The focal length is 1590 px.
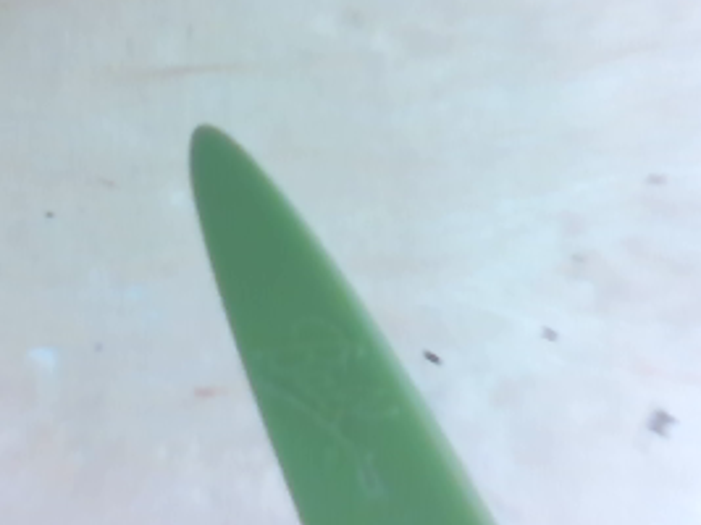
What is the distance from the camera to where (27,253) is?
31.5cm

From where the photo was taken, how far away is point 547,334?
32.7 centimetres

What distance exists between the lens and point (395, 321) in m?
0.32

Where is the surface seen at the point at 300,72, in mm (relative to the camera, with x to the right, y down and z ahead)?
(-10, -38, 315)

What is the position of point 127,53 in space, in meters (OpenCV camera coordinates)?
(-0.044, -0.041, 0.312)

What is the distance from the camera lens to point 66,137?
313mm

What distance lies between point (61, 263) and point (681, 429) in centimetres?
12.9

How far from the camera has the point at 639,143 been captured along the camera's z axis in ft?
1.06

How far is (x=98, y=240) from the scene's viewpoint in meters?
0.32

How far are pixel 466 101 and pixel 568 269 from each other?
0.04 m

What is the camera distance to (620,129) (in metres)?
0.32

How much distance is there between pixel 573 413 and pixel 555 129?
0.189 feet

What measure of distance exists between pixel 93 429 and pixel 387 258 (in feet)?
0.22

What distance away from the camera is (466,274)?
32.3 cm

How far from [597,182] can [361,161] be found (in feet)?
0.16

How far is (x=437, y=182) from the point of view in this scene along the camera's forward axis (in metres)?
0.32

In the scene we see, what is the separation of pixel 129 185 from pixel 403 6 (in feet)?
0.21

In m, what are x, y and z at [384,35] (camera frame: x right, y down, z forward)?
(0.007, -0.045, 0.316)
